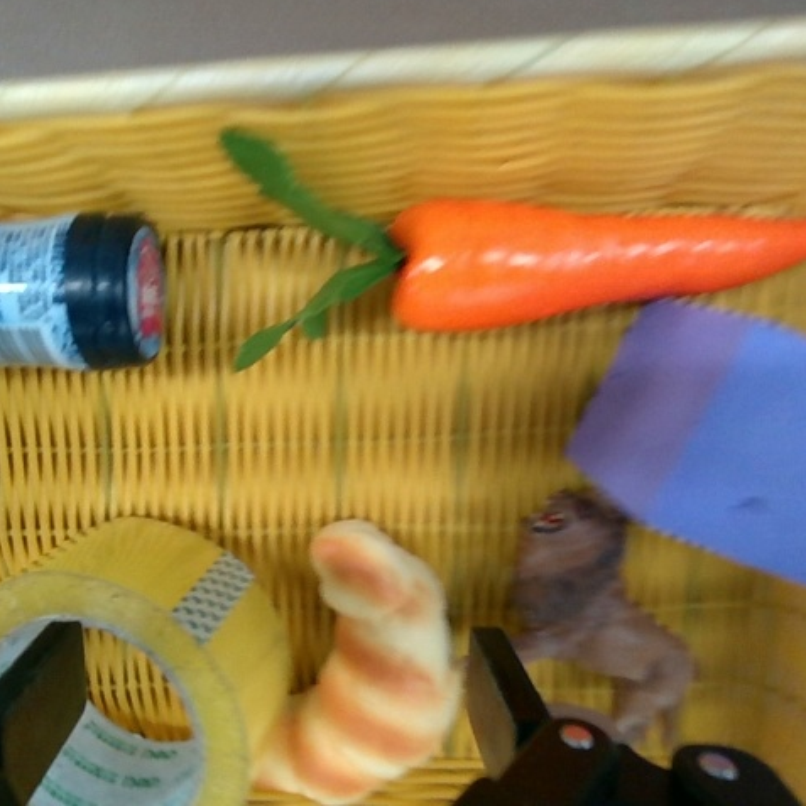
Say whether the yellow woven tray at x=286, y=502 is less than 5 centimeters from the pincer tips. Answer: no
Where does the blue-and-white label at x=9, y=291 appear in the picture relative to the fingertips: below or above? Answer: above
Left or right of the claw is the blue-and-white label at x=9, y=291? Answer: left
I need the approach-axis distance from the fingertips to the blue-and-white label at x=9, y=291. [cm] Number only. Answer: 3.2
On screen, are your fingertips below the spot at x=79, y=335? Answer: yes
